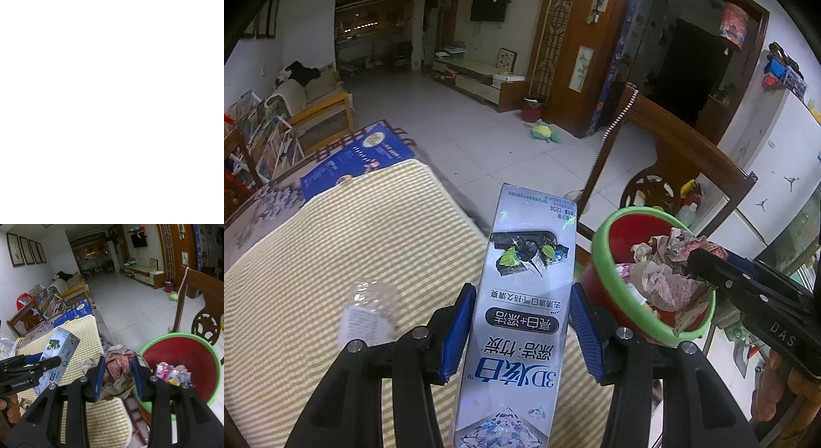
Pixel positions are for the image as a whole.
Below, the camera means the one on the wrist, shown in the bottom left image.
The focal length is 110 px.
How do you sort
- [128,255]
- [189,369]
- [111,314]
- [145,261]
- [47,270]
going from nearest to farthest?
1. [189,369]
2. [111,314]
3. [47,270]
4. [145,261]
5. [128,255]

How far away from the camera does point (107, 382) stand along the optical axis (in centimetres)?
11.7

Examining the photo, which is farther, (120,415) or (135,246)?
(135,246)

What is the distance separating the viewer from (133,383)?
0.399 feet

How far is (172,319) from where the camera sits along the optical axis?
4.615 ft

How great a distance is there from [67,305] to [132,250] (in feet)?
9.443

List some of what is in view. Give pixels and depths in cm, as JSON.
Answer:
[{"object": "crumpled paper wad", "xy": [117, 368], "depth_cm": 11.5}]

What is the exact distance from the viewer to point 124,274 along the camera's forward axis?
3.689 m

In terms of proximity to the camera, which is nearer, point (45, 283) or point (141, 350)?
point (141, 350)

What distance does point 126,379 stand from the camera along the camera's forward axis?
0.376ft

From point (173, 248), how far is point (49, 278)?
10.218 feet

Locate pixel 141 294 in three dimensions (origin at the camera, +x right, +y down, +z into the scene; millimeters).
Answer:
(636, -914, 2163)

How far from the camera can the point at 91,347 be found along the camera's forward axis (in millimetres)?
398

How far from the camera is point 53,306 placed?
149.2 centimetres

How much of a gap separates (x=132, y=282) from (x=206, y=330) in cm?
295.9

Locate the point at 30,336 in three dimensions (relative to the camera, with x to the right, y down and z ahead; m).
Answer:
(-0.645, 0.013, 0.658)

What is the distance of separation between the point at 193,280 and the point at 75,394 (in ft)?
1.756

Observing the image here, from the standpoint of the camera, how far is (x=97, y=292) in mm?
2931
